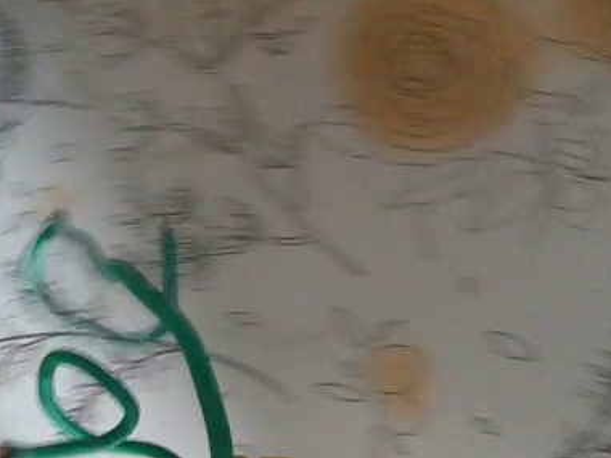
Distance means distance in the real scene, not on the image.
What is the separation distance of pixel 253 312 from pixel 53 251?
0.179 ft

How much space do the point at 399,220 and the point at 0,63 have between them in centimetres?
10.9

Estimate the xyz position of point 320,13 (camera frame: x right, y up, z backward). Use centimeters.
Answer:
(0.3, 4.7, -14.0)

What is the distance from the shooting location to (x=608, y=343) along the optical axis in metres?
0.128

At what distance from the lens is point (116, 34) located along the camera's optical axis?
150mm

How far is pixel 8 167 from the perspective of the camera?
0.157 metres

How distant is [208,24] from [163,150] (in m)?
0.031

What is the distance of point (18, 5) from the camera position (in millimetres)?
156

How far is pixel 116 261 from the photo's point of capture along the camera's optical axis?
150mm

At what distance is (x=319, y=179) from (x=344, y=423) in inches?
2.14

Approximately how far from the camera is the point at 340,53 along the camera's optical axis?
13.9 centimetres

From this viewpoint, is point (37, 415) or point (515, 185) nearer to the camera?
point (515, 185)

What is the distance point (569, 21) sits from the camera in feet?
0.425

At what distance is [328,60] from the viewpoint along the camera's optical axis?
5.50 inches

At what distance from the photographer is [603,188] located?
0.421 ft

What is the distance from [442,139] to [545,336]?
1.78 inches

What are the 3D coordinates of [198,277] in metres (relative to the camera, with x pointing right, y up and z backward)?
(-0.025, -0.011, -0.146)

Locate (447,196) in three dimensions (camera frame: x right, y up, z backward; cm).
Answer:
(2.9, 0.7, -13.4)

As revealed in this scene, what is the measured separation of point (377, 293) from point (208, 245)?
4.0 cm
